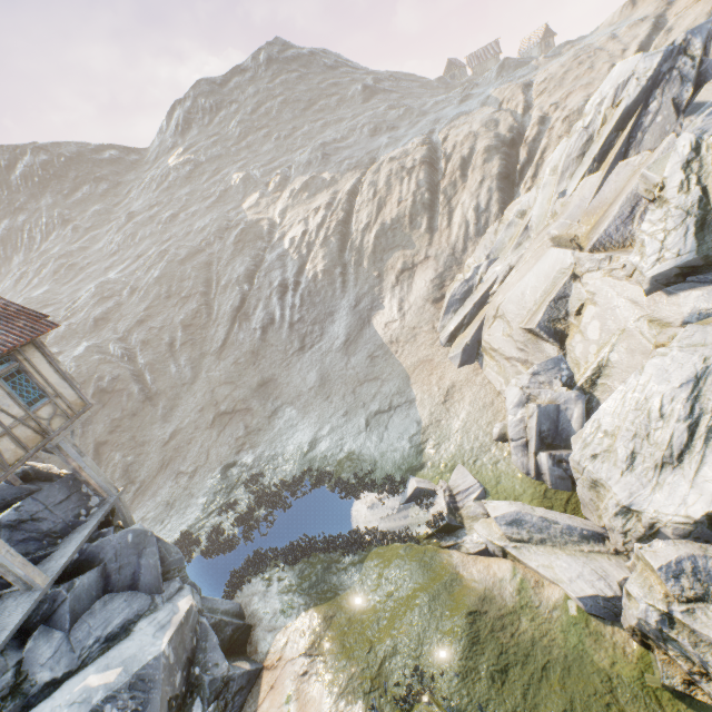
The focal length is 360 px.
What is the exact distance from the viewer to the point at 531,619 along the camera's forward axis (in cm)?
985

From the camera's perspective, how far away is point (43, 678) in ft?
29.9

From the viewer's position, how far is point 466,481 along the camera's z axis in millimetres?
15234

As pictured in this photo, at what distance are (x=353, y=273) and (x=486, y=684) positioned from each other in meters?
28.4

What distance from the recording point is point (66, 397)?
12.4 metres

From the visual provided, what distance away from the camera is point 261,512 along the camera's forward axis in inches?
762

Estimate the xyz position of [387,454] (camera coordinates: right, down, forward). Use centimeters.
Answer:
(167, 519, 1878)

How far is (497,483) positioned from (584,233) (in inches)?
476

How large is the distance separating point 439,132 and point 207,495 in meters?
44.8

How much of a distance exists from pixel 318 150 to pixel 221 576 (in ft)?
188

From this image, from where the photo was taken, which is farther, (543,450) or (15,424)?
(543,450)

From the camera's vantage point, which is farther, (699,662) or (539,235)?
(539,235)

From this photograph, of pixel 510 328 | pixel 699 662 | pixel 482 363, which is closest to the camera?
pixel 699 662

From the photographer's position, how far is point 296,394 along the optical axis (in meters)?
26.6

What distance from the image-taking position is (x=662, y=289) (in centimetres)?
1225

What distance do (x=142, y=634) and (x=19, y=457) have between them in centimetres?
629

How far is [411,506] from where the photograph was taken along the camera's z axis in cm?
1559

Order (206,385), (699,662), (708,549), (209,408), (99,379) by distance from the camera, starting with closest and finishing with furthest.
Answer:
(699,662) → (708,549) → (209,408) → (206,385) → (99,379)

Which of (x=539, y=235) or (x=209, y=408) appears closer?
(x=539, y=235)

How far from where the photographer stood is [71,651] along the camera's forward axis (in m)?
9.87

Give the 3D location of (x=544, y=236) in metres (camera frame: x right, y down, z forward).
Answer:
(9.92, -6.29, 18.73)

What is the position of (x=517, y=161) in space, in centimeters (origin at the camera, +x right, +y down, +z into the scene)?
(1381, -1656, 3038)

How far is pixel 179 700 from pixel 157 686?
1440 millimetres
